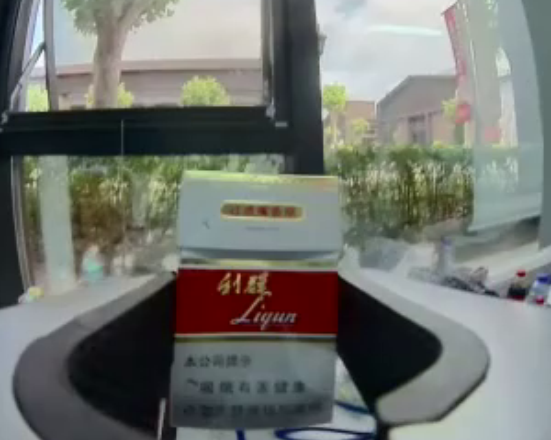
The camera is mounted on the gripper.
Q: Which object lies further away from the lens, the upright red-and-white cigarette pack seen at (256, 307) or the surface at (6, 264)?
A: surface at (6, 264)
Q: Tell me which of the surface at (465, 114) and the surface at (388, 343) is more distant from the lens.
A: surface at (465, 114)
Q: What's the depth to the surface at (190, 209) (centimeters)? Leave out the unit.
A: 10.0
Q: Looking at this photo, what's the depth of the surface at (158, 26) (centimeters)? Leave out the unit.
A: 59.9
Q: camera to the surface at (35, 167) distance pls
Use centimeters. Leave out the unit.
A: 69.6
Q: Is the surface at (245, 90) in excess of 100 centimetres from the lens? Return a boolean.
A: false
